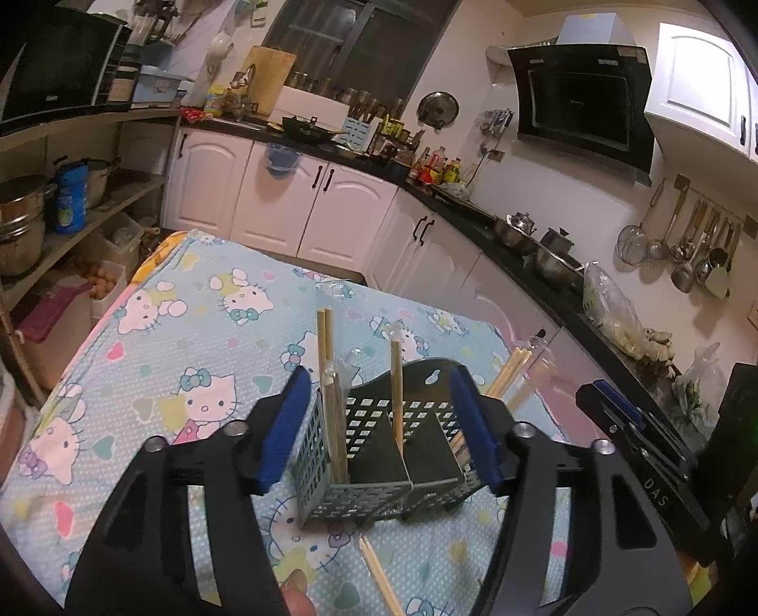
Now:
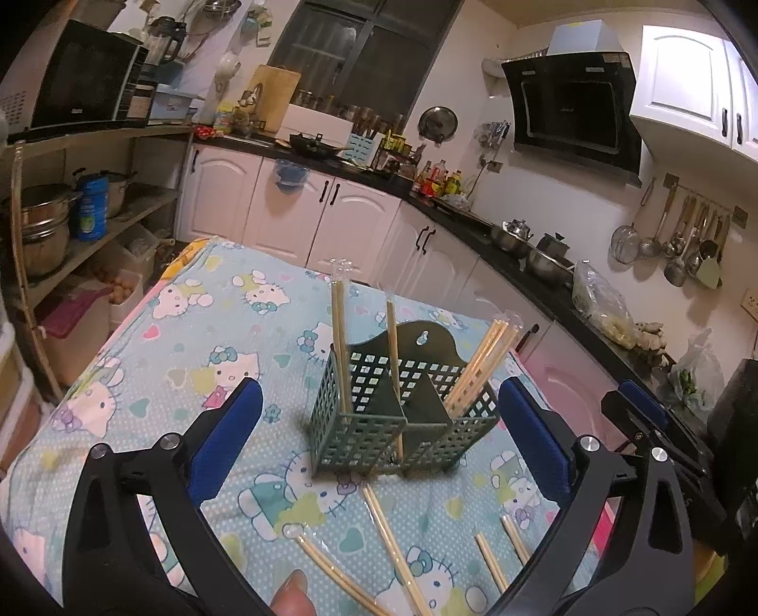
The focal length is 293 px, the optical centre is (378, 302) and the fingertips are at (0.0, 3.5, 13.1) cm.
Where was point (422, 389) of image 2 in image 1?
[428, 430]
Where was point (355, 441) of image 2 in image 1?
[349, 502]
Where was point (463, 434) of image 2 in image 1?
[474, 481]
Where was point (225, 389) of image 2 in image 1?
[197, 423]
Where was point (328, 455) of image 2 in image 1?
[317, 511]
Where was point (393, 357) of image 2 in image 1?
[397, 404]
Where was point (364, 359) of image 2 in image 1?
[360, 403]
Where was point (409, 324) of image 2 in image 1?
[417, 363]
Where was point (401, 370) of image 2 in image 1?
[404, 413]
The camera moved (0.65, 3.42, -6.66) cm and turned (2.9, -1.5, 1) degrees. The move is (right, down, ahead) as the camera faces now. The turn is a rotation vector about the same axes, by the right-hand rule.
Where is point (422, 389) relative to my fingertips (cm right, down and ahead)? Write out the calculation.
Same point in image 1: (428, 430)
Lens distortion: too large to triangulate
Depth by eye ≈ 30.5 cm
Right of the camera ≈ 4.8 cm
Down from the camera ≈ 9.4 cm
Offset = (right, down, depth) - fingertips = (4.8, 9.4, 30.5) - (0.0, 3.5, 13.1) = (4.8, 5.9, 17.4) cm
Would the fingertips close on that exact spot? no
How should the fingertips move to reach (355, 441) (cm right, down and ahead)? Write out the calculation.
Same point in image 1: (349, 502)
Lens distortion: too large to triangulate
Depth by eye ≈ 23.8 cm
Right of the camera ≈ -2.1 cm
Down from the camera ≈ 12.3 cm
Offset = (right, down, depth) - fingertips = (-2.1, 12.3, 23.8) - (0.0, 3.5, 13.1) = (-2.1, 8.8, 10.7) cm
Would the fingertips close on that exact spot? no
